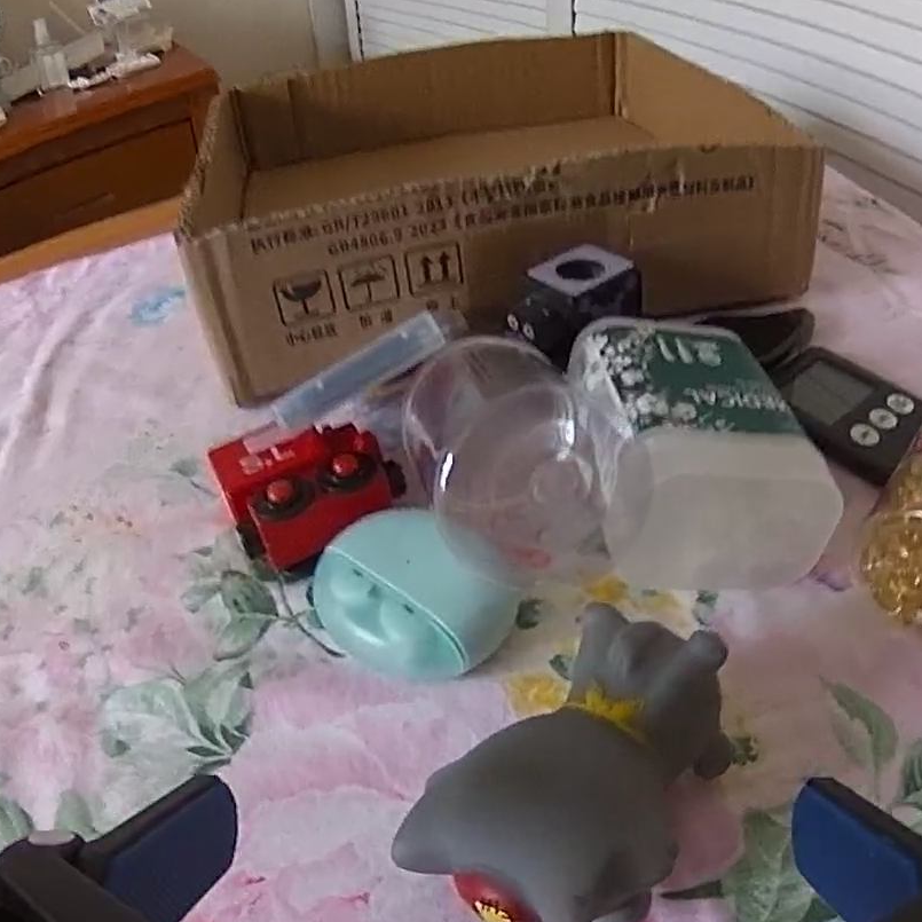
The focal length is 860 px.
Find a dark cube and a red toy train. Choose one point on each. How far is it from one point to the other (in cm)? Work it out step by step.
Dark cube: pixel (578, 296), depth ≈ 27.5 cm
Red toy train: pixel (309, 490), depth ≈ 24.8 cm
Offset across the image ≈ 10.7 cm
Depth offset = 27.5 − 24.8 = 2.7 cm
Total distance = √(offset across the image² + depth offset²) = √(10.7² + 2.7²) = 11.0 cm
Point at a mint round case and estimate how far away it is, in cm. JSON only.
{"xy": [412, 605], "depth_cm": 22.4}
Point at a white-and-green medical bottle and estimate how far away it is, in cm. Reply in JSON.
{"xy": [699, 456], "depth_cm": 21.8}
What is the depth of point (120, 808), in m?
0.210
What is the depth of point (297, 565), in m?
0.261
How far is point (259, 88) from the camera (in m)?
0.428
